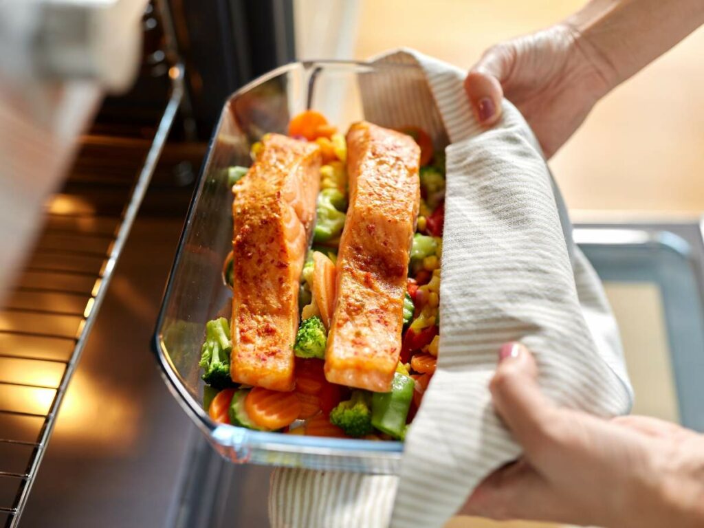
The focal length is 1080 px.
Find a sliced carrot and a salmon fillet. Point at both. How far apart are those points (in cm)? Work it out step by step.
Sliced carrot: pixel (324, 286), depth ≈ 67.2 cm
Salmon fillet: pixel (374, 257), depth ≈ 66.9 cm
Offset across the image ≈ 3.6 cm
Depth offset = 67.2 - 66.9 = 0.3 cm
Straight-line distance = √(offset across the image² + depth offset²) = √(3.6² + 0.3²) = 3.6 cm
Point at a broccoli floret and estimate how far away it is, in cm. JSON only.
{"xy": [216, 354], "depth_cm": 65.1}
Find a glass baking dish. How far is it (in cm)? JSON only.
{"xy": [216, 236], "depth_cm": 71.5}
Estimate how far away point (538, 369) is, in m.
0.59
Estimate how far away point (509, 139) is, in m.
0.71
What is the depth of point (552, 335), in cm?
60.3
